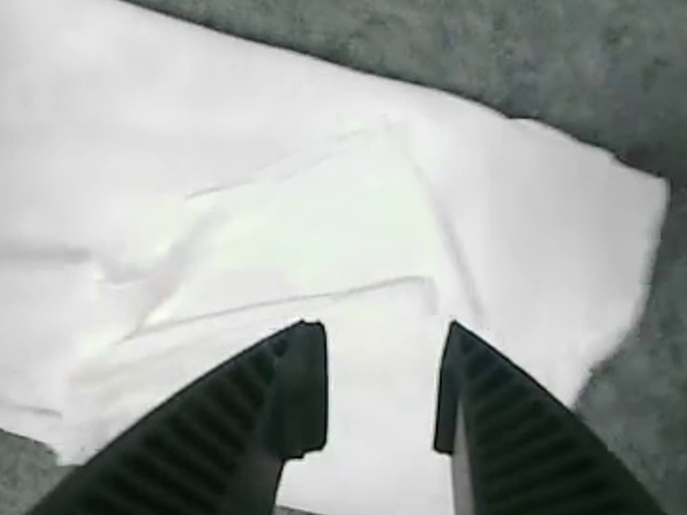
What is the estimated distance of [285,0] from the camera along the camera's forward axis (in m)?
0.272

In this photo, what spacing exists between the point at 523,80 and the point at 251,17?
0.090m

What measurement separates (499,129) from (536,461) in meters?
0.184

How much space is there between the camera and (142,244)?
0.904ft

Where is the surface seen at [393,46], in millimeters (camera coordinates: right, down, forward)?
(16, -69, 272)

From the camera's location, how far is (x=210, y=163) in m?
0.274

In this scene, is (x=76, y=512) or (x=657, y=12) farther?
(x=657, y=12)

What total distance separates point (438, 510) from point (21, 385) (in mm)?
138

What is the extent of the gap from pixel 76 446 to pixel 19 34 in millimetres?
132

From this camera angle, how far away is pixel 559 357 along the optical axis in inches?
10.76

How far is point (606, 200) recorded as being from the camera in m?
0.271

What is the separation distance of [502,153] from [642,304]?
0.066m

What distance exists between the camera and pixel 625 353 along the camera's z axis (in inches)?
10.74

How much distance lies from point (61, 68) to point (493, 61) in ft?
0.455

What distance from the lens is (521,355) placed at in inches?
10.78

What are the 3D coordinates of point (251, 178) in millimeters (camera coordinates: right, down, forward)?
(-29, -26, 274)

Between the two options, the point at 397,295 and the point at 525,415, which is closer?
the point at 525,415

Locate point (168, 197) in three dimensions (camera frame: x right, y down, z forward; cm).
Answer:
(-5.6, -1.9, 27.5)

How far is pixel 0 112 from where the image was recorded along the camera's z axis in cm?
27.5

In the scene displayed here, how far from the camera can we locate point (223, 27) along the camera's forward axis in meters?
0.273
